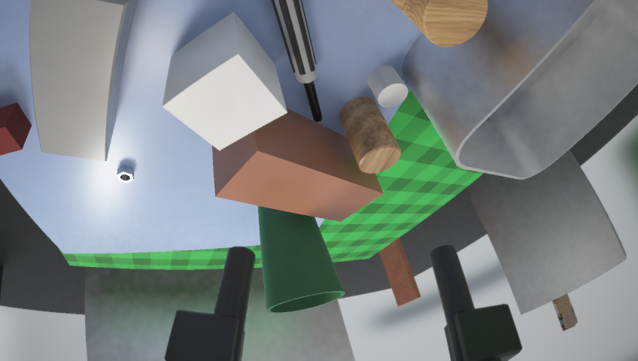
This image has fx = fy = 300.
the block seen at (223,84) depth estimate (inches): 4.8
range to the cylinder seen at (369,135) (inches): 7.5
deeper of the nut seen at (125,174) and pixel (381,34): nut seen at (125,174)
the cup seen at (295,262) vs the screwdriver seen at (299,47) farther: cup
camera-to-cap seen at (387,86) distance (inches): 7.0
